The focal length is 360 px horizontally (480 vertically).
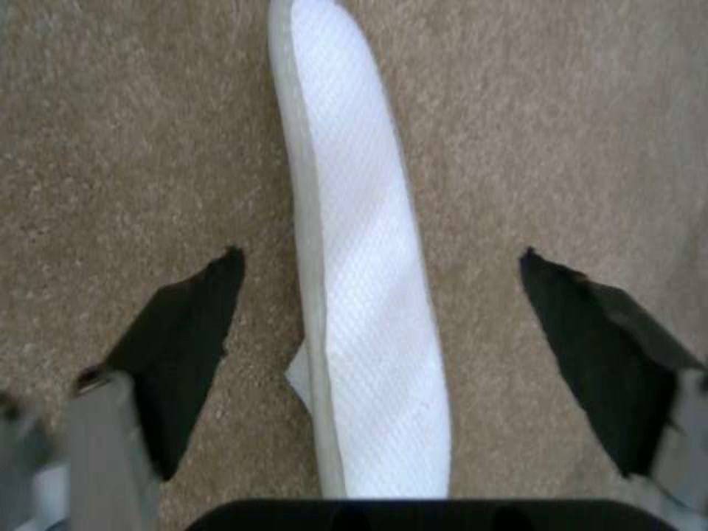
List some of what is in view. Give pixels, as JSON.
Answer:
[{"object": "white slipper", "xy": [362, 280]}]

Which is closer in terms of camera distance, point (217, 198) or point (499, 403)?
point (217, 198)

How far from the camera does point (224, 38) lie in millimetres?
172

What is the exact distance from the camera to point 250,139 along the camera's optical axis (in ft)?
0.586

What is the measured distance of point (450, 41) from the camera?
0.226 metres

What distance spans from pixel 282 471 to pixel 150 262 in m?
0.102

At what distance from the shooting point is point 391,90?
0.204 m

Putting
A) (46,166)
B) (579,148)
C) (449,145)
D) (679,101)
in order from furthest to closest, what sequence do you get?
(679,101)
(579,148)
(449,145)
(46,166)

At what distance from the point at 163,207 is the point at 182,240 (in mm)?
14

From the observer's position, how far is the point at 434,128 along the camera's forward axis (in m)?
0.219

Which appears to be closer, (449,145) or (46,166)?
(46,166)

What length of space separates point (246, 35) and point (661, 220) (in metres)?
0.429

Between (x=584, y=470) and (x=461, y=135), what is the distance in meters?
0.234

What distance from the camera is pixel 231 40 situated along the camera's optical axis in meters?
0.173

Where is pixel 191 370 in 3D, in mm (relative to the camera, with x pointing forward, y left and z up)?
(90, 41, -19)

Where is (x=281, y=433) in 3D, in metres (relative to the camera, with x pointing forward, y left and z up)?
(0.188, 0.038, -0.065)

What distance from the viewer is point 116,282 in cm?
15.5

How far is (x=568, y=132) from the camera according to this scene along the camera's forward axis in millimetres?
292
